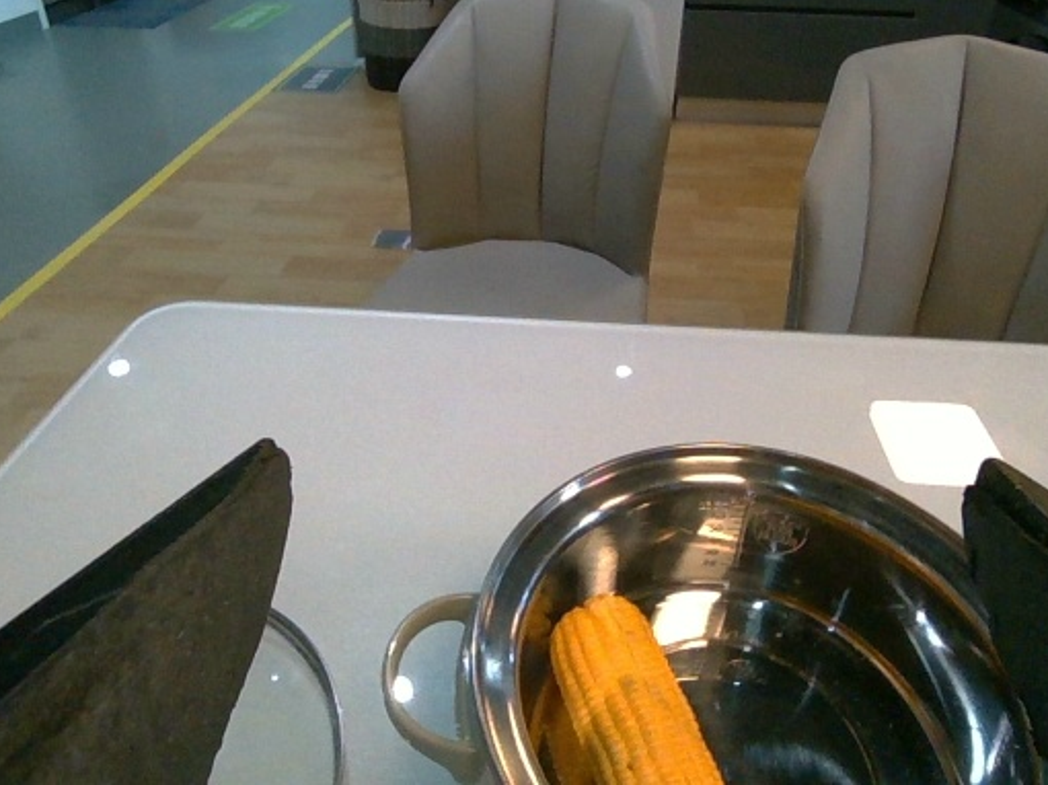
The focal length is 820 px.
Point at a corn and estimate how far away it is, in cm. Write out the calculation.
Pixel: (629, 714)
Endpoints: (573, 727), (676, 681)
Apparent span = √((676 − 573)² + (727 − 681)²) = 113 px
True span ≈ 4.8 cm
Distance from the camera = focal length × true span / apparent span = 820 × 4.8 / 113 = 34.8 cm
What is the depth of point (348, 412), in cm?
68.0
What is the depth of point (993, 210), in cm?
114.6
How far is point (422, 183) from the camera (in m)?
1.48
